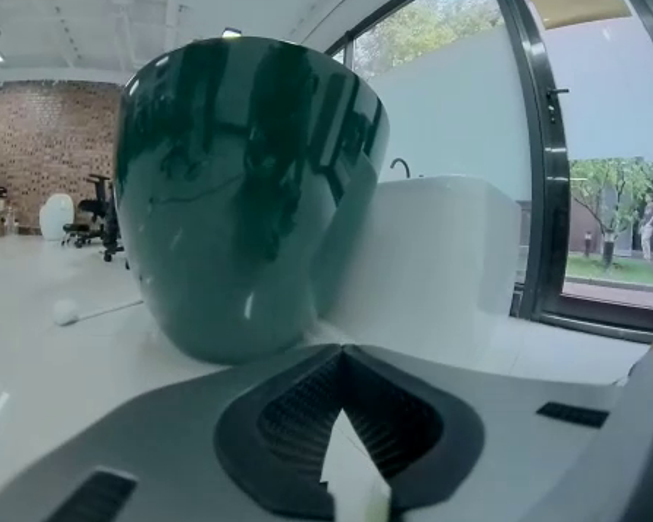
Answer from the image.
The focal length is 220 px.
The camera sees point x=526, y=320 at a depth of 974 mm.
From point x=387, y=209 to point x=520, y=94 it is 1335 mm.
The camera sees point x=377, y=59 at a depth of 1772 mm.
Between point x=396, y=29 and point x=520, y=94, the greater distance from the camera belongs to point x=396, y=29.
